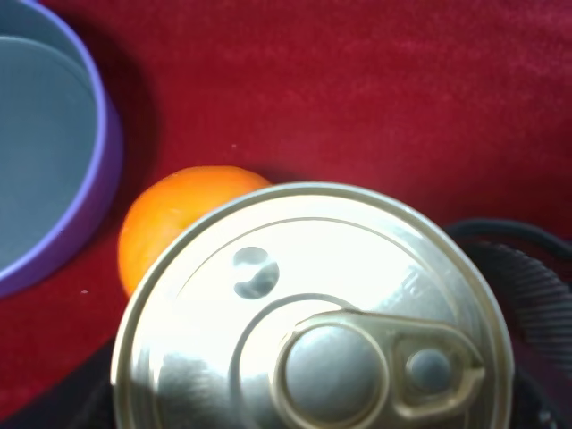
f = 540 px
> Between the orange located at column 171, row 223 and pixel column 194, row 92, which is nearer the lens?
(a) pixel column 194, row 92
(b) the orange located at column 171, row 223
b
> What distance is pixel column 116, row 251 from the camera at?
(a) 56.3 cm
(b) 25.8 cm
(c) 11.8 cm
b
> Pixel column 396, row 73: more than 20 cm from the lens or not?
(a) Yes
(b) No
a
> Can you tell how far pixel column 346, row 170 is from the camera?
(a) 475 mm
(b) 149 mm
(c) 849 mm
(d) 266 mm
d
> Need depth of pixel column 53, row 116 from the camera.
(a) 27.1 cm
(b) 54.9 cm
a
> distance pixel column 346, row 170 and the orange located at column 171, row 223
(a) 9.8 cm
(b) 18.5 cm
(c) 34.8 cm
a
